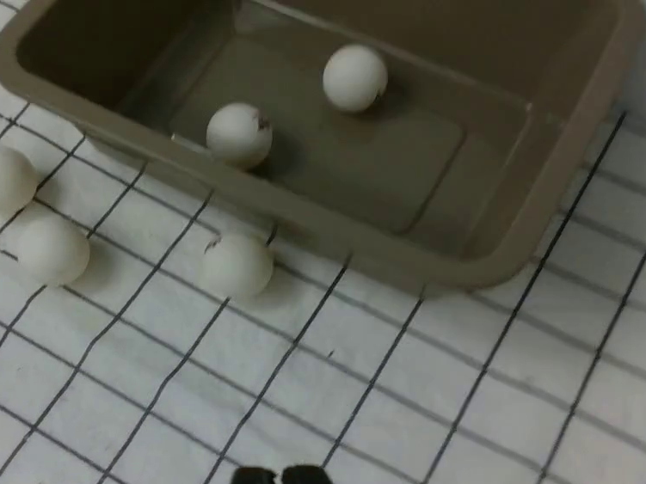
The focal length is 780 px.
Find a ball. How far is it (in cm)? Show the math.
Location: (357, 74)
Opposite edges: (330, 102), (378, 54)
Span in the image = √((378 - 330)² + (102 - 54)²) = 68 px
Real span ≈ 3.8 cm
Depth = focal length · real span / span in the image = 780 · 3.8 / 68 = 43.6 cm
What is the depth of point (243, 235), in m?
0.422
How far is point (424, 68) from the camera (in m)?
0.493
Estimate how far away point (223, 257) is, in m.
0.418
